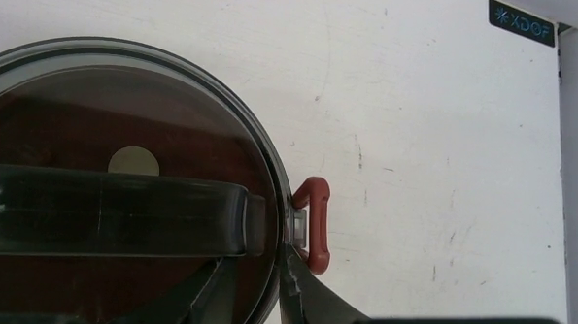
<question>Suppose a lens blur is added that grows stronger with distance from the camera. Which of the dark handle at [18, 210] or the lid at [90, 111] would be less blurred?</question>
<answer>the dark handle</answer>
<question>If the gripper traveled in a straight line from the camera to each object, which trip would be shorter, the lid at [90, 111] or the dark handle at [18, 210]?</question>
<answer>the dark handle</answer>
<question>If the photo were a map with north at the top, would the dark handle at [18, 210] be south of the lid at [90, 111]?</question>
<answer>yes</answer>
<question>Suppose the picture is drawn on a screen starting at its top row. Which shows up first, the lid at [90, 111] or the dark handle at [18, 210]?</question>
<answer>the lid</answer>
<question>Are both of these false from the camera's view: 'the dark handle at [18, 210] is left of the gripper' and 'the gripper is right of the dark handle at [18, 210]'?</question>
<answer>no</answer>
